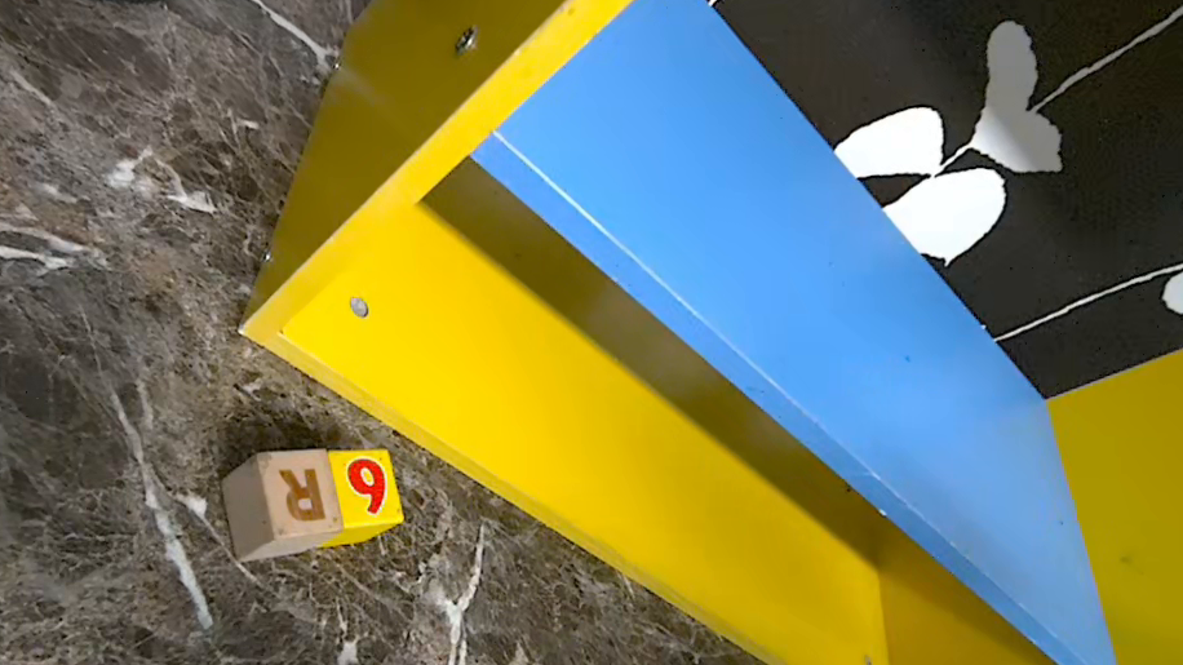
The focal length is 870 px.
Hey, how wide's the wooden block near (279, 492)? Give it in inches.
1.5 in.

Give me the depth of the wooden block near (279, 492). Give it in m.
0.302 m.

